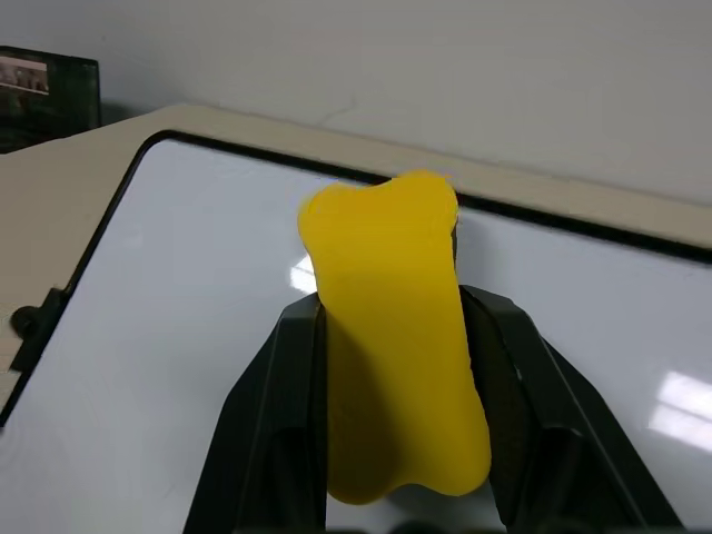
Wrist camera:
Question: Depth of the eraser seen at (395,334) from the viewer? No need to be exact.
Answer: about 3 in

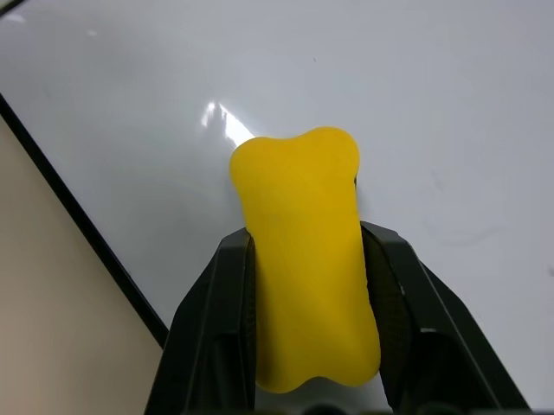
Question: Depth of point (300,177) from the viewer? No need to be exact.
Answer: about 4 in

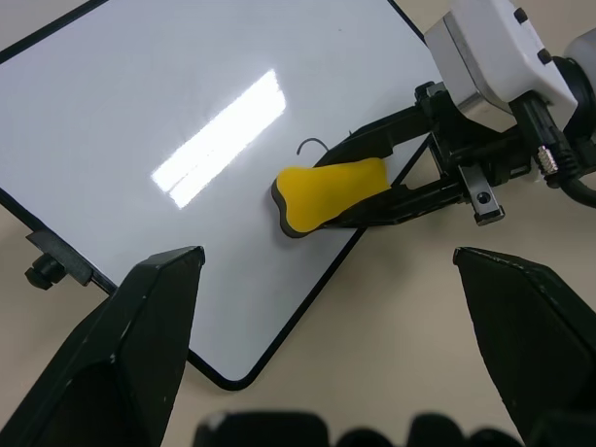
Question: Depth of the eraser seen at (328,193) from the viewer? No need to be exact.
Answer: about 8 in

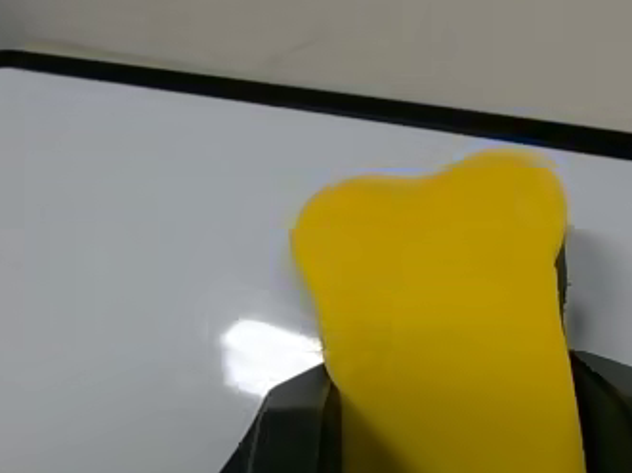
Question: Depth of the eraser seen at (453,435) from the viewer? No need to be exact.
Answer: about 3 in

